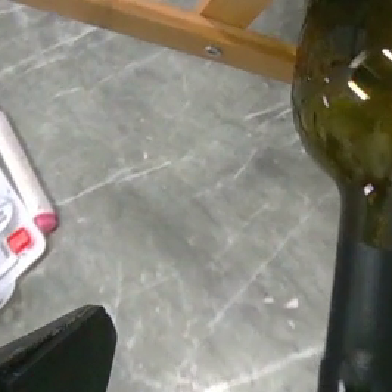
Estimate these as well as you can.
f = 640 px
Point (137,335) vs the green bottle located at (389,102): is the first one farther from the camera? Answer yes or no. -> Yes.
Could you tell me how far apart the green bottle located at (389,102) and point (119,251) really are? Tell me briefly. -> It's about 20.2 cm.
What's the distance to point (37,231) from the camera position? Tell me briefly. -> Somewhere near 39.8 cm.
